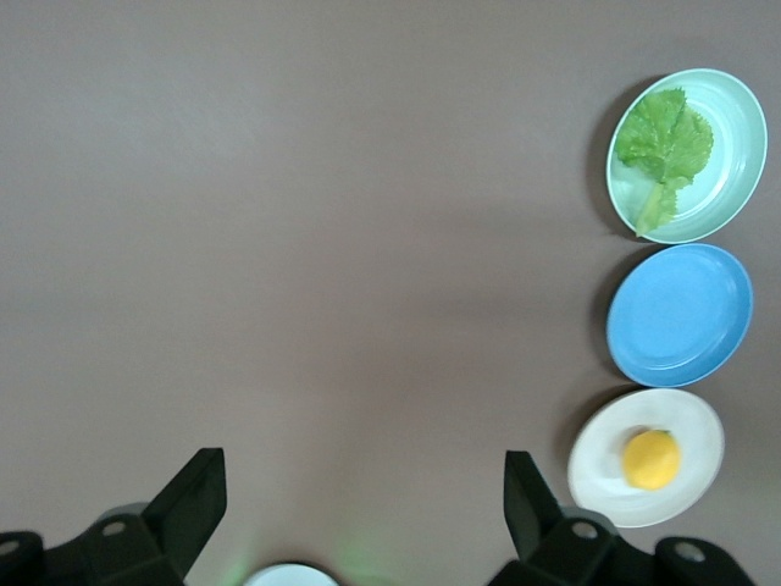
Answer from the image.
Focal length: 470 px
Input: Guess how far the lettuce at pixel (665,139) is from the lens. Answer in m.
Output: In camera coordinates, the lettuce at pixel (665,139) has a depth of 0.549 m.
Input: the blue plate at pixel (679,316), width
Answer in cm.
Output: The blue plate at pixel (679,316) is roughly 20.0 cm across.
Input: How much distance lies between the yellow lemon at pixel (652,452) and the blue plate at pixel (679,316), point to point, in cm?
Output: Straight-line distance, the yellow lemon at pixel (652,452) to the blue plate at pixel (679,316): 19.0 cm.
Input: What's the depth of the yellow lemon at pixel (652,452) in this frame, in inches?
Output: The camera is separated from the yellow lemon at pixel (652,452) by 25.4 in.
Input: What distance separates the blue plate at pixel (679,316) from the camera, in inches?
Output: From the viewpoint of this photo, the blue plate at pixel (679,316) is 24.7 in away.
